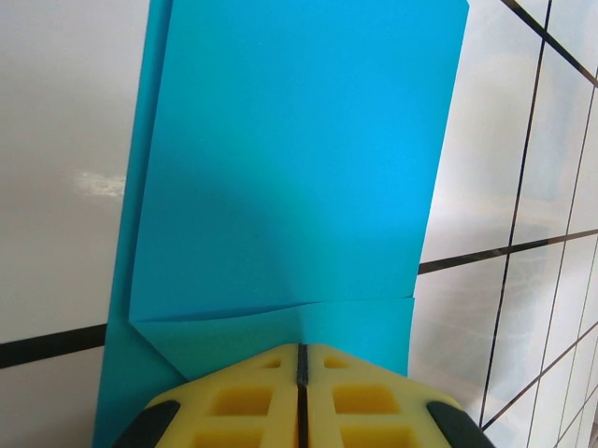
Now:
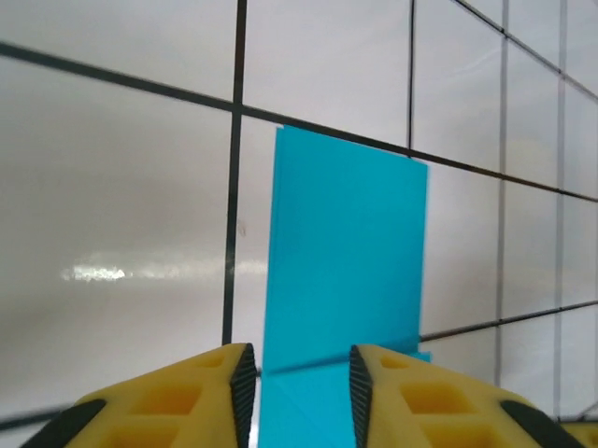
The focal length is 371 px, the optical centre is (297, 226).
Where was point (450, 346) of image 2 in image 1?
[455, 278]
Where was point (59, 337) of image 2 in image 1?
out of view
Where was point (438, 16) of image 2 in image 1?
out of view
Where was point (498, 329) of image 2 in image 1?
[509, 257]
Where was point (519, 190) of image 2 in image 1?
[562, 65]
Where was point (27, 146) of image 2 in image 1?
out of view
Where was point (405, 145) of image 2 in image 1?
out of view
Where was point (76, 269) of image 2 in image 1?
out of view
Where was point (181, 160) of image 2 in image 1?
out of view
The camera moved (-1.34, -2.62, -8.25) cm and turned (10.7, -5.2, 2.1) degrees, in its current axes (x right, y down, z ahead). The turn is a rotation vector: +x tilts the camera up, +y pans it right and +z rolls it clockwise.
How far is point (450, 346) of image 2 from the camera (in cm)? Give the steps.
In image 1: (455, 278)
Lens distortion: small
With the camera's turn undone = (455, 278) rotated by (-10.7, 5.2, -2.1) degrees = (508, 349)
Parallax in x = 508 - 450 = 58 px
Pixels from centre = 508 - 297 = 211 px
Depth = (focal length * move right - pixels from centre * move ahead) / parallax = (371 * (-1.34) - 211 * (-8.25)) / 58 = (-497.14 - (-1740.75)) / 58 = 1243.61 / 58 = 21.4 cm
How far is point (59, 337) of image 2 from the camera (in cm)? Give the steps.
In image 1: out of view, so can't triangulate
Estimated depth ≈ 10.5 cm
